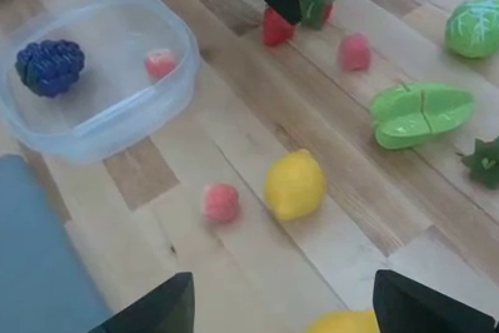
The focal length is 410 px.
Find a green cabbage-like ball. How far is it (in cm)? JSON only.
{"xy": [479, 25], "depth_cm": 32.3}
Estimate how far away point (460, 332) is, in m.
0.070
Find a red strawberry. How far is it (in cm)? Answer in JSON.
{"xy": [277, 28], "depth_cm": 37.9}
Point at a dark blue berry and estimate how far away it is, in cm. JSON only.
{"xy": [49, 65], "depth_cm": 36.1}
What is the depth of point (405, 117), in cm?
29.5
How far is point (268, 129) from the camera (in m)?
0.348
